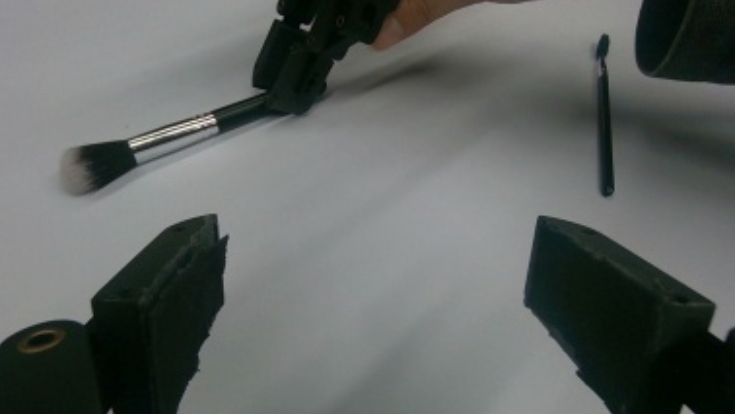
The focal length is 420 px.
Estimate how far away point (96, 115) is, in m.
0.24
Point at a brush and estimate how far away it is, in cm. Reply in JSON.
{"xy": [94, 162], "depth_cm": 20.2}
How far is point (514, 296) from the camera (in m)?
0.18
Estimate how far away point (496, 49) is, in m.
0.30
